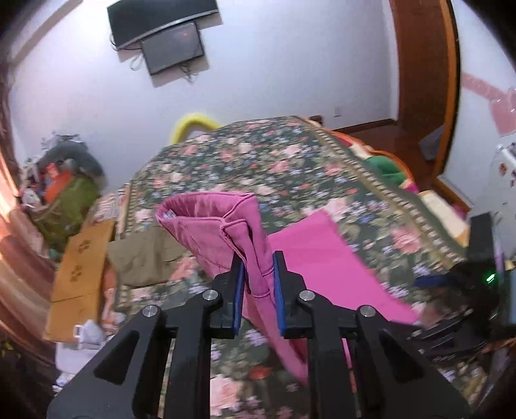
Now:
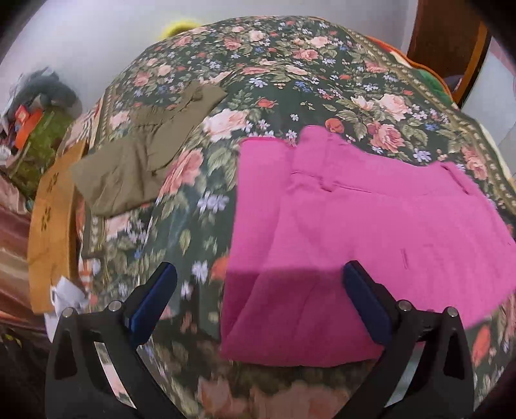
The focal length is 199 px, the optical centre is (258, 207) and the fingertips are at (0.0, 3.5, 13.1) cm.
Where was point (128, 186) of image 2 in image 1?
[149, 268]
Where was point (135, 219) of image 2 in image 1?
[153, 292]
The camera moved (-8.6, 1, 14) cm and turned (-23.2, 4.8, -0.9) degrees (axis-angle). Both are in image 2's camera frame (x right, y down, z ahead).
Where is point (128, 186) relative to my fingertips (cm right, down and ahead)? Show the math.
Match in image 1: (149, 268)
Lens distortion: too large to triangulate
Depth by eye ~ 26.7 cm
Right of the camera ~ -20.8 cm
Down from the camera ~ -3.4 cm
From the fingertips = (right, down, depth) - fingertips = (-20.8, -3.4, 26.7) - (0.0, 3.5, 13.1) = (-20.8, -6.9, 13.6) cm
Between the fingers? no
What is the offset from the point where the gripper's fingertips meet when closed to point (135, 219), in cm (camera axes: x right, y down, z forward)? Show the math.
Match in image 1: (153, 292)
Lens distortion: too large to triangulate
Depth by eye ~ 25.7 cm
Right of the camera ~ -18.6 cm
Down from the camera ~ 1.8 cm
From the fingertips = (right, down, depth) - fingertips = (-18.6, 1.8, 25.7) - (0.0, 3.5, 13.1) = (-18.6, -1.7, 12.6) cm
Between the fingers? no
